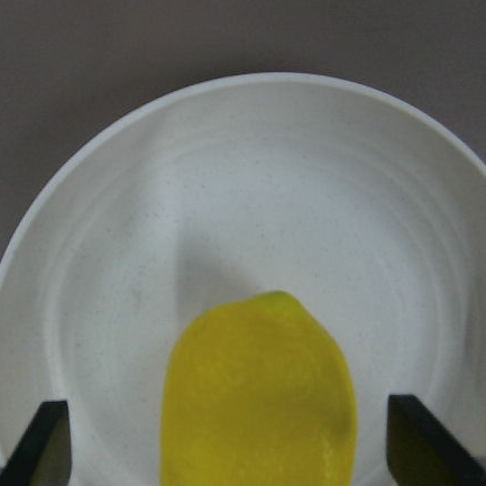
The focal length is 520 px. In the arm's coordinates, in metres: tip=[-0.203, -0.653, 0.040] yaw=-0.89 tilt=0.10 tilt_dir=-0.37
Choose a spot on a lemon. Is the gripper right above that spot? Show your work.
Lemon: pixel (262, 391)
Going straight down, the gripper lands at: (216, 388)
Offset right in the image ≈ 0.015 m
Offset up in the image ≈ -0.001 m
Image right, in the arm's axes = (cos(yaw), sin(yaw)) = (cos(-0.89), sin(-0.89)) = (0.629, -0.777)
Image up, in the arm's axes = (-sin(yaw), cos(yaw)) = (0.777, 0.629)
Move = offset right × image right + offset up × image up = 0.015 × (0.629, -0.777) + (-0.001) × (0.777, 0.629) = (0.009, -0.012) m
Goal = tip + move = (-0.203, -0.653) + (0.009, -0.012) = (-0.194, -0.665) m
Length of the move = √(0.009² + (-0.012)²) = 0.015 m
Lined up (within 0.02 m)? 0.015 < 0.02, so yes
